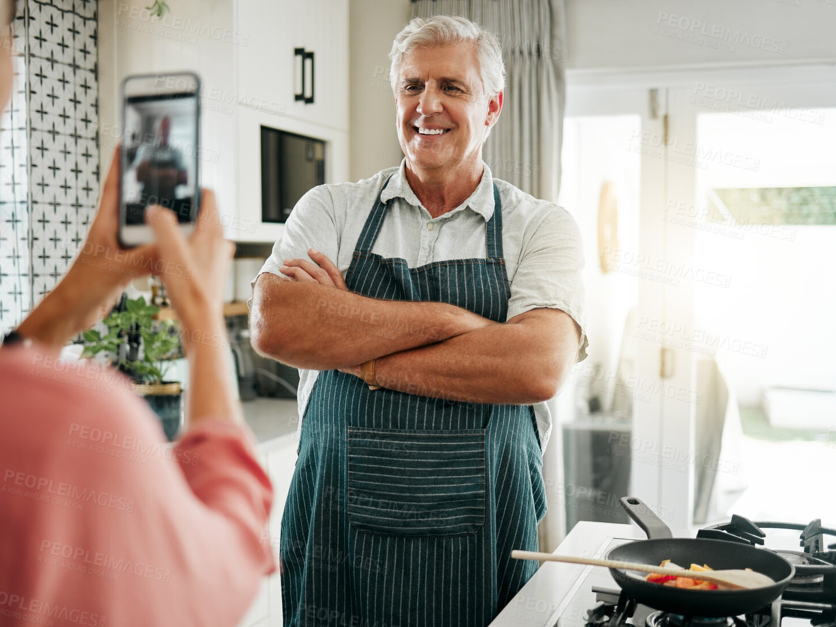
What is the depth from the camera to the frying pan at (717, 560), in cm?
107.7
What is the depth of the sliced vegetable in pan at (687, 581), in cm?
103.2
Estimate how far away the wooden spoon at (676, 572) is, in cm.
98.9
